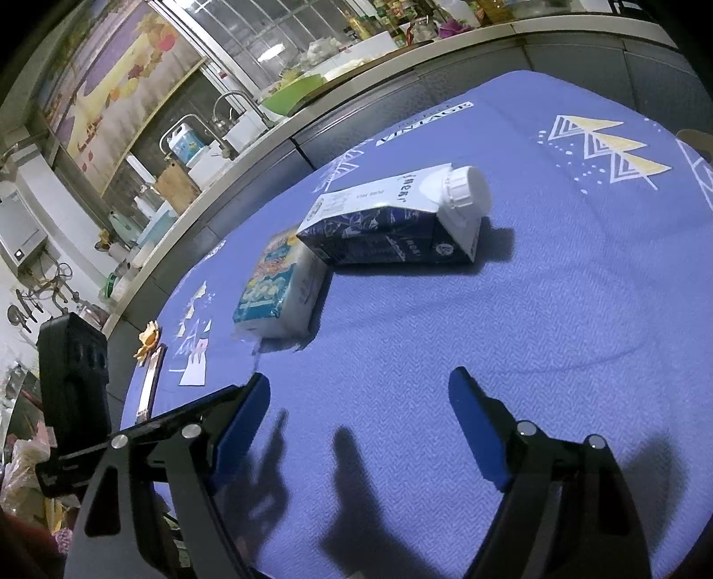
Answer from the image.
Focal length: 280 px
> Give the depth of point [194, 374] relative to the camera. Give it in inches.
10.9 in
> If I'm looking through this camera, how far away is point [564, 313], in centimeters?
9.8 cm
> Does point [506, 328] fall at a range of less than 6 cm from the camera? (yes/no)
No
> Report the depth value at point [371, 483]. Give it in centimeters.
10.7 cm
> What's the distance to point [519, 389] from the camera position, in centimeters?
9.5 cm
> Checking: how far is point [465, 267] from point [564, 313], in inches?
2.5 in
